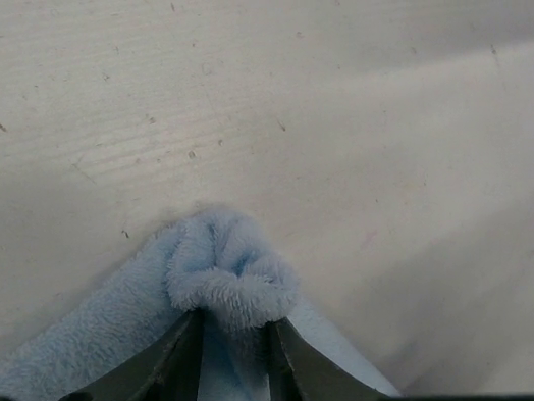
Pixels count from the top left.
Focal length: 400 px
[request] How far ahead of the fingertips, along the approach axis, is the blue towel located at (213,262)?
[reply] About 0.022 metres
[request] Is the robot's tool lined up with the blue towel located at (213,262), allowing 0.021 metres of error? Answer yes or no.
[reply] Yes
